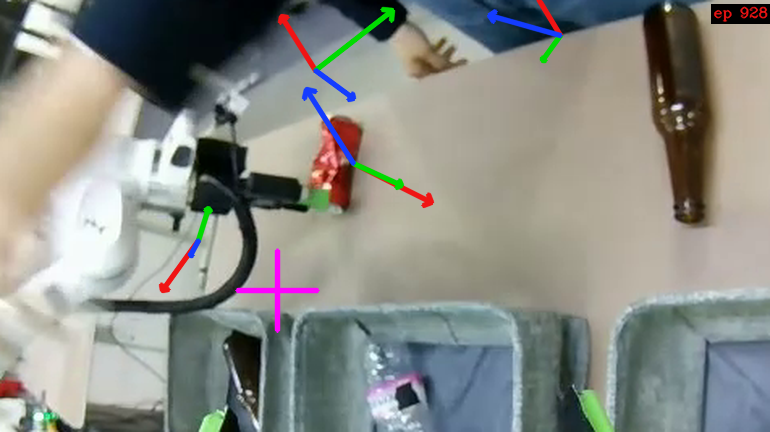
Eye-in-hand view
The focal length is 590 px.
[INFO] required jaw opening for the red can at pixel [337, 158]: 54mm
